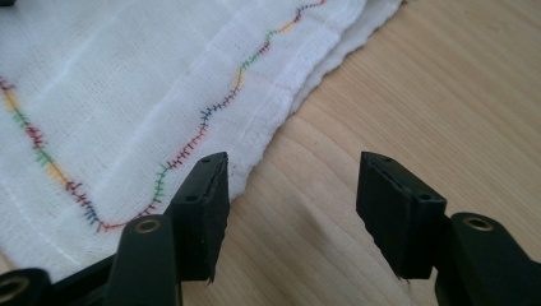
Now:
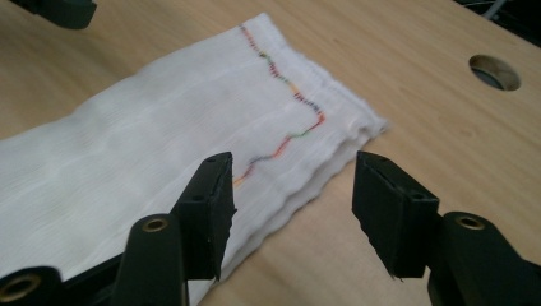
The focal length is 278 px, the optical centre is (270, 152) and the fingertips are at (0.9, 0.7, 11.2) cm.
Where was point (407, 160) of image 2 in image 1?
[432, 48]
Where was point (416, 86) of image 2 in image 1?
out of view
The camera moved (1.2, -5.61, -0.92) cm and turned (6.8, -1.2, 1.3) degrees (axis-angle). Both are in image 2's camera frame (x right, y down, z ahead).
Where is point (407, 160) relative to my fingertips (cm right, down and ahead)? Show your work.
Same point in image 1: (432, 48)
Lens distortion: small
With the camera's turn undone = (432, 48) rotated by (-6.8, 1.2, -1.3) degrees = (432, 80)
Parallax in y = 80 − 160 = -80 px
Pixels from centre = 80 − 152 = -72 px
Depth = (focal length × move down − pixels from centre × move ahead) ÷ parallax = (278 × (-5.61) − (-72) × (-0.92)) ÷ (-80) = (-1559.58 − 66.24) ÷ (-80) = -1625.82 ÷ (-80) = 20.3 cm
Right of the camera ≈ 10.2 cm
Down from the camera ≈ 0.5 cm
Offset = (right, down, depth) − fingertips = (10.2, 0.5, 20.3) − (0.9, 0.7, 11.2) = (9.3, -0.2, 9.1) cm
Is that point where the fingertips would close? no
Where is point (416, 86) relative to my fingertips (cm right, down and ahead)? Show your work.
Same point in image 1: out of view, so can't triangulate
Estimated depth ≈ 24.4 cm
Right of the camera ≈ 13.0 cm
Down from the camera ≈ -5.9 cm
Offset = (right, down, depth) − fingertips = (13.0, -5.9, 24.4) − (0.9, 0.7, 11.2) = (12.1, -6.6, 13.2) cm
Is that point where the fingertips would close? no
